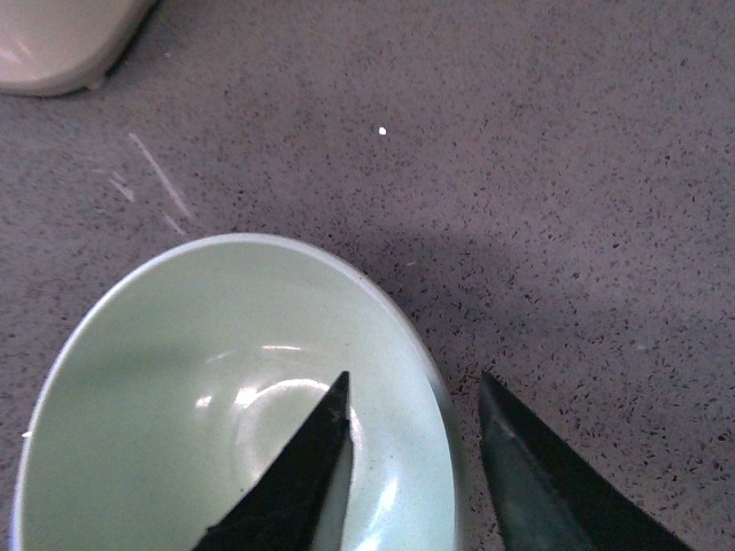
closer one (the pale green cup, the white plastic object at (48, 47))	The pale green cup
